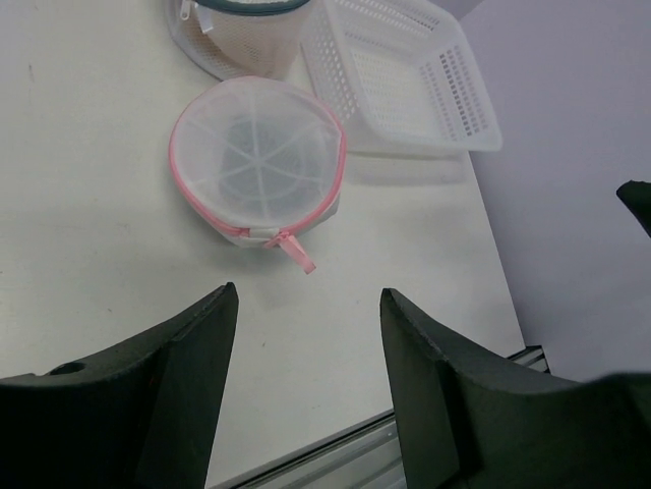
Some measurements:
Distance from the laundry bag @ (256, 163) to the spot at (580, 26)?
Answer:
66 cm
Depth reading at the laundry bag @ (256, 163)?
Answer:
37 cm
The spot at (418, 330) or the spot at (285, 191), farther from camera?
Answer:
The spot at (285, 191)
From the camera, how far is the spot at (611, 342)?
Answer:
68 cm
